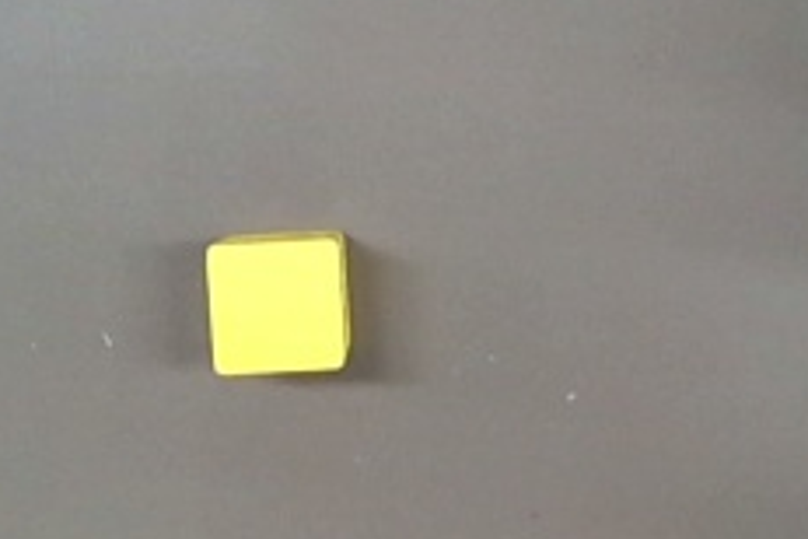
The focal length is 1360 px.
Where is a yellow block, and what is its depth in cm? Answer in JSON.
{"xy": [274, 285], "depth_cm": 50.4}
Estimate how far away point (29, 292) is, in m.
0.558
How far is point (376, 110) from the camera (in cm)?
54.5
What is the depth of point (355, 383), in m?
0.558
